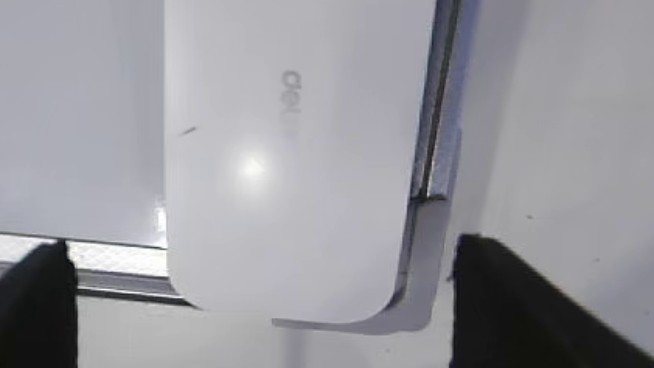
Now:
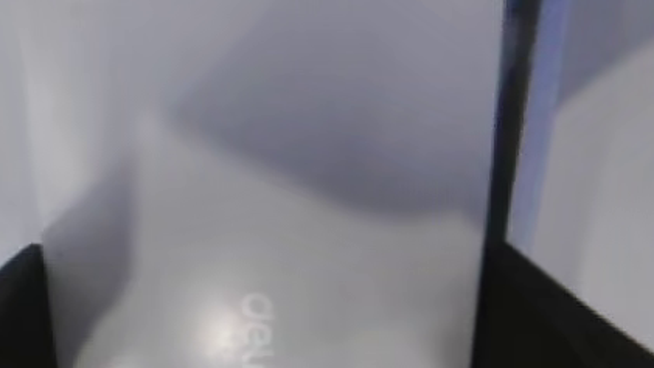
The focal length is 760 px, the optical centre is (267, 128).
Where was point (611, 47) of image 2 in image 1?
out of view
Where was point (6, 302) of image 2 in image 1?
on the gripper
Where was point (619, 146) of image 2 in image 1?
[535, 26]
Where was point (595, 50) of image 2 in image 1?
out of view
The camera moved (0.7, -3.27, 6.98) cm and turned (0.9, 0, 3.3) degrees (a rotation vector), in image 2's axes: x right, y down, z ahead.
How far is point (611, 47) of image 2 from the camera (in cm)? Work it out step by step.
Same point in image 1: out of view, so can't triangulate
Estimated depth ≈ 13.5 cm
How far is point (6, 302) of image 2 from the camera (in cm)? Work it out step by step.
Same point in image 1: it moves with the camera, so can't triangulate
Estimated depth ≈ 9.7 cm
